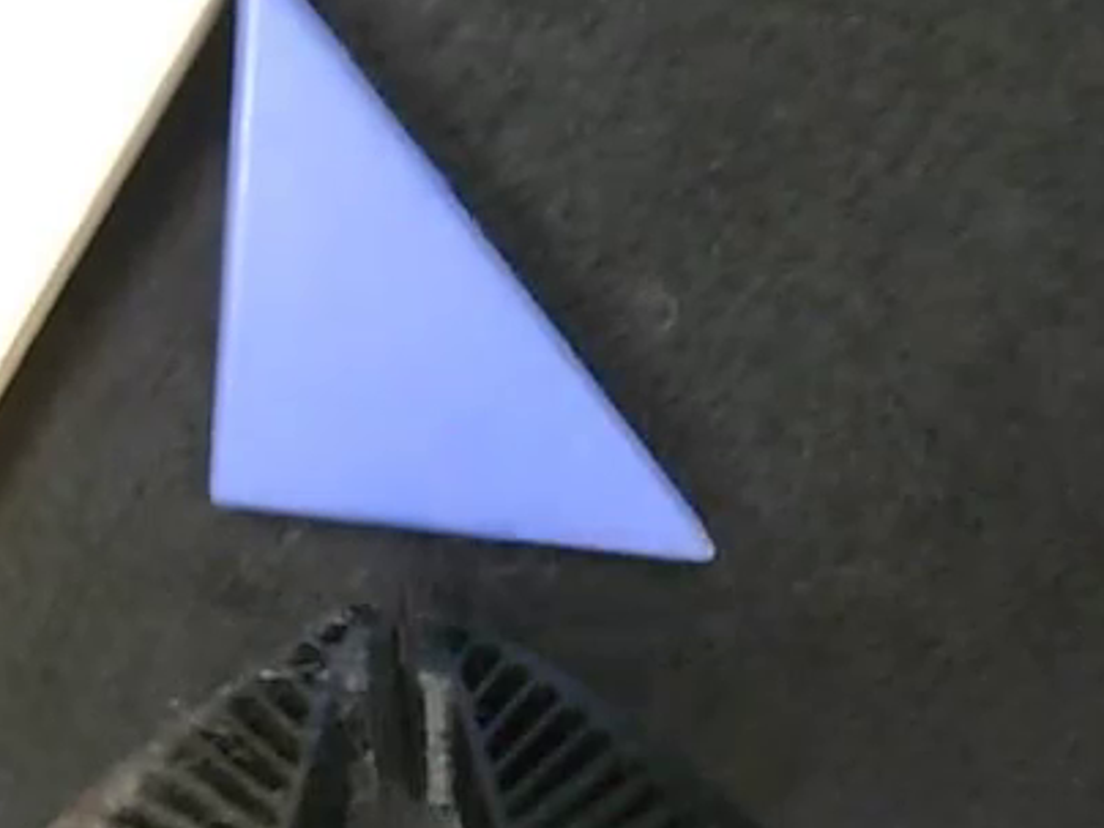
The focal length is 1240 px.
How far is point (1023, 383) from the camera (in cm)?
13.1
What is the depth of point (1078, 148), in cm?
12.2
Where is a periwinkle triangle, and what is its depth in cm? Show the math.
Pixel: (383, 362)
Endpoints: (212, 458), (493, 246)
Size in the image = √((493 - 212)² + (458 - 246)²) = 352 px
Real size ≈ 3.6 cm
Distance from the camera = focal length × real size / size in the image = 1240 × 3.6 / 352 = 12.7 cm
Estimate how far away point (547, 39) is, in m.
0.117
